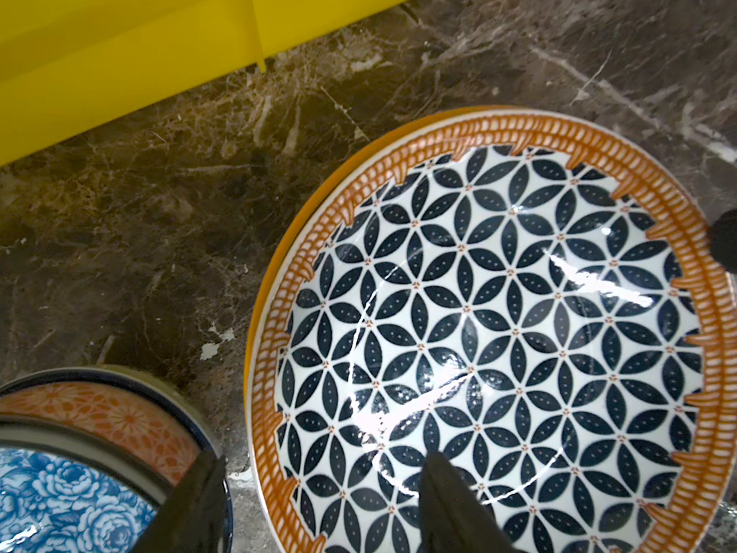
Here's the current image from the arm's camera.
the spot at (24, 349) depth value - 17.6 centimeters
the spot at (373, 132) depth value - 19.6 centimeters
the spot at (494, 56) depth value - 20.3 centimeters
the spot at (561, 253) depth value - 18.7 centimeters
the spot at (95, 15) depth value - 8.5 centimeters
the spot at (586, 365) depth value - 19.8 centimeters
